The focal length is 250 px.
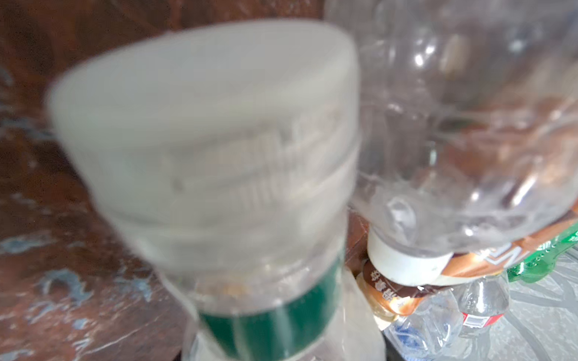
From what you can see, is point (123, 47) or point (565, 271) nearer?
point (123, 47)

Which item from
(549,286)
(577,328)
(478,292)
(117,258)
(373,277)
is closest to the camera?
(117,258)

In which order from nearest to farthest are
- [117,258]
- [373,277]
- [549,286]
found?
[117,258]
[373,277]
[549,286]

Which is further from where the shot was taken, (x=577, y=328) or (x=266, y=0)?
(x=577, y=328)

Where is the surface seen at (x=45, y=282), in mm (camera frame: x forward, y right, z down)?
(71, -71, 28)

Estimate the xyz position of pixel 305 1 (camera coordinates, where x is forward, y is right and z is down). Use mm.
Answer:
(69, 4, -44)

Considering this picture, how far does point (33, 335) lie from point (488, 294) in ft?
0.956

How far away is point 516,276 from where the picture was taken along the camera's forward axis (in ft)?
0.785

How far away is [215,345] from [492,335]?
850 mm

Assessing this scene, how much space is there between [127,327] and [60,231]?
50mm

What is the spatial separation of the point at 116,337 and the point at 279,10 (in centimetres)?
12.2

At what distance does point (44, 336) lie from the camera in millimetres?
79

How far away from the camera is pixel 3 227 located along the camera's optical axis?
0.059 m

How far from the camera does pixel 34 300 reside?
71mm

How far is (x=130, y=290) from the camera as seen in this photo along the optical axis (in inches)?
3.40

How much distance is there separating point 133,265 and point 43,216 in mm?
29

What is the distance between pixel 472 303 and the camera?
0.215 m

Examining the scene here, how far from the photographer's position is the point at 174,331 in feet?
0.358

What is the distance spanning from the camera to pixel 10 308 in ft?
0.227

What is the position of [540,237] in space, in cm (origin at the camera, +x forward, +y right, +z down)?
(10.0, 10.1, 2.1)

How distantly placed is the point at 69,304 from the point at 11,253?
25 mm

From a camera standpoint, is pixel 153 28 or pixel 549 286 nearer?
pixel 153 28

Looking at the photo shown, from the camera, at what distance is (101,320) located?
0.284ft
